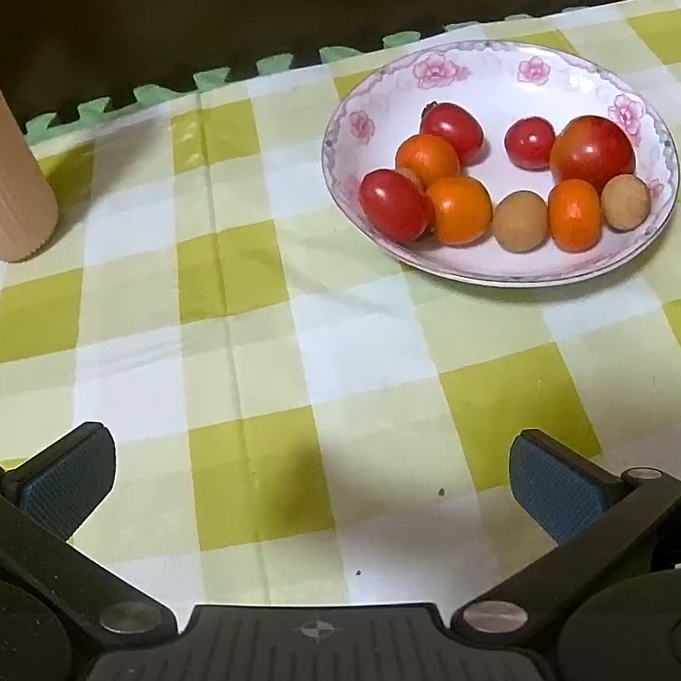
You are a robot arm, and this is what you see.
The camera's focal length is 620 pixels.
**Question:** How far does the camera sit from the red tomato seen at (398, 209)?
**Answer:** 26.2 centimetres

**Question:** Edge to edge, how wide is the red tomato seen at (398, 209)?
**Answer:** 3.5 centimetres

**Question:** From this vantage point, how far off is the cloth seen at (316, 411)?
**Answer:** 26.3 centimetres

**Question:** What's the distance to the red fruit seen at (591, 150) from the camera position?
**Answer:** 27.0 centimetres

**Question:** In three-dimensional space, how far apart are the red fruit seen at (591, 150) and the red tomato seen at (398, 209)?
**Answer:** 10.2 centimetres

